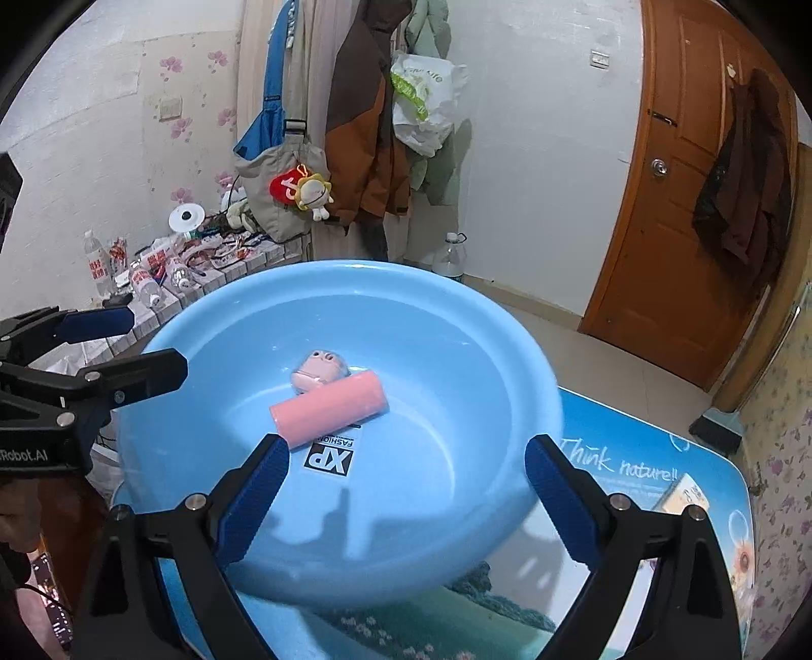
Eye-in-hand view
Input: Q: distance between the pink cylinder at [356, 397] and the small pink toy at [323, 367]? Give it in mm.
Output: It's about 42 mm.
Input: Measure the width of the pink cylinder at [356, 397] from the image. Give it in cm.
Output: About 3.4 cm, judging by the image.
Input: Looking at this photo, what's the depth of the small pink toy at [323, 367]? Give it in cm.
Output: Around 24.9 cm.
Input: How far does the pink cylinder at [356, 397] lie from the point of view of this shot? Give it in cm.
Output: I'd estimate 23.0 cm.
